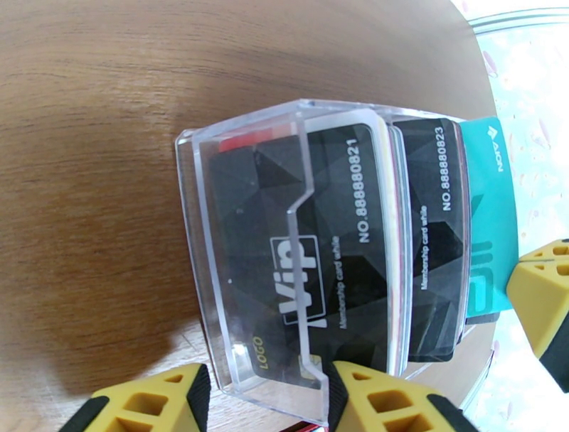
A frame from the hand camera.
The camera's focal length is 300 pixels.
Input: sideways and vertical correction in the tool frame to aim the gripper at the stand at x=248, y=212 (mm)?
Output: Left: 9mm / up: 48mm.
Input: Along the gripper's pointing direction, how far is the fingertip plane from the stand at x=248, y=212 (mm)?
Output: Roughly 20mm.
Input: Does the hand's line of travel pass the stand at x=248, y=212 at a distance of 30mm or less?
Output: No.
